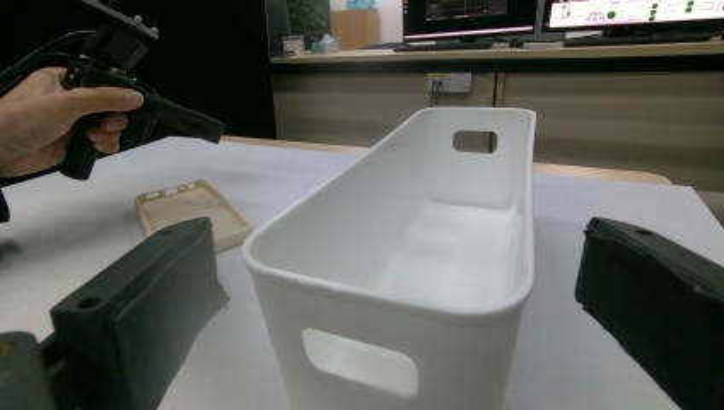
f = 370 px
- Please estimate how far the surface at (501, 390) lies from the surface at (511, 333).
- Looks like 26 millimetres.
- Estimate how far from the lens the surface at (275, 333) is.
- Maybe 139 millimetres.
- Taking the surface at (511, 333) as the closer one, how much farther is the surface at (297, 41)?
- Approximately 1964 millimetres.
